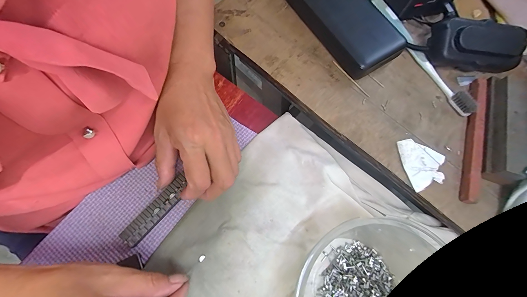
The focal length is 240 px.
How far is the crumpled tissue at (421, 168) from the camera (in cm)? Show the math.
Edges: (416, 142), (416, 192)
Real size ≈ 5.2 cm
Size in pixels = 192 − 142 = 50 px
Distance = focal length × real size ÷ size in pixels = 240 × 5.2 ÷ 50 = 25.0 cm
